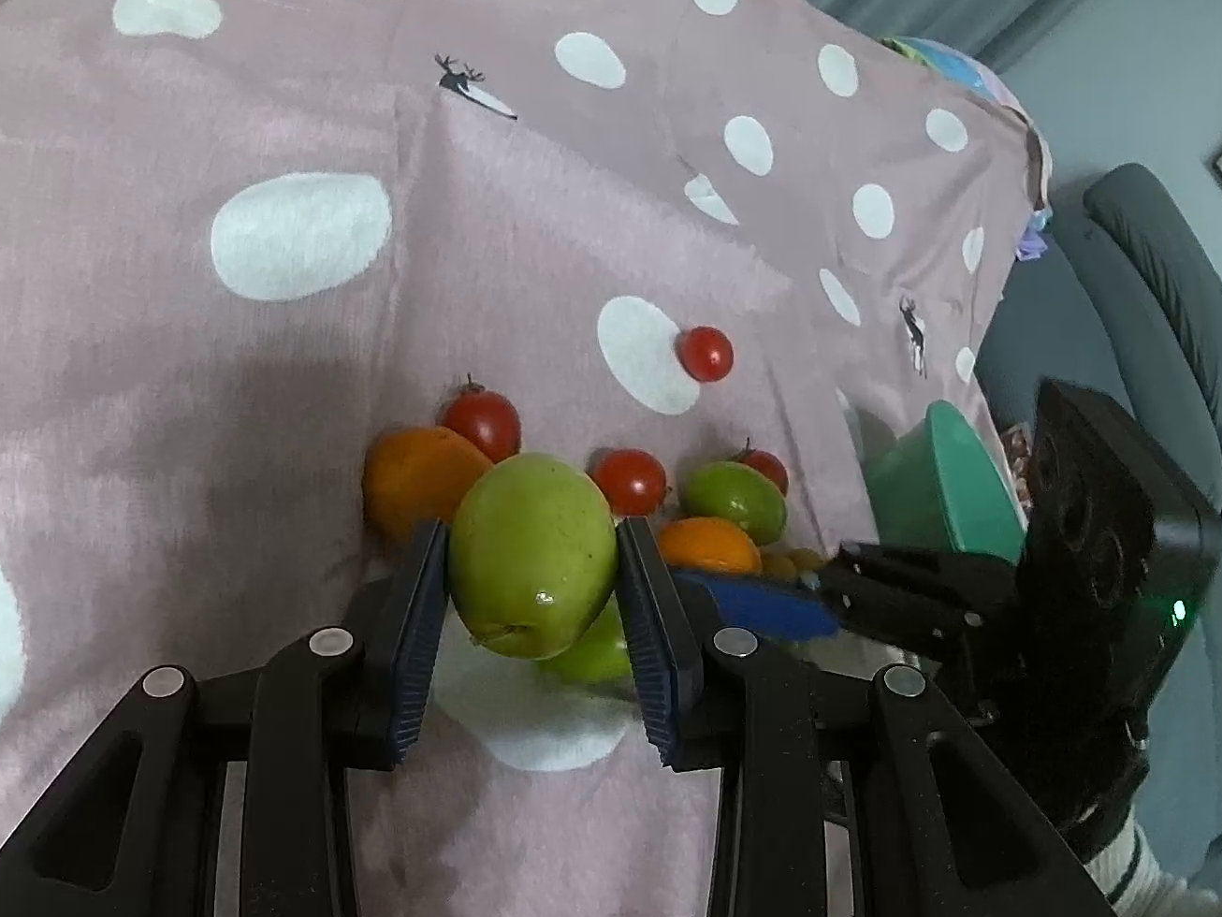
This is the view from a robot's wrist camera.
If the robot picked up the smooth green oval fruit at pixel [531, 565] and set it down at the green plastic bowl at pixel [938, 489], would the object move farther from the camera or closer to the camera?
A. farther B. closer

A

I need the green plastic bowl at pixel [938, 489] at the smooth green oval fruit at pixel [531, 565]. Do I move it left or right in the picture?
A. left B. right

A

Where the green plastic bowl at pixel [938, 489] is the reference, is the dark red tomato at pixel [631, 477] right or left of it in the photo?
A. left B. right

A

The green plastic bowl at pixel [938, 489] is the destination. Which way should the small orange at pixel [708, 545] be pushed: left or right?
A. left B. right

B

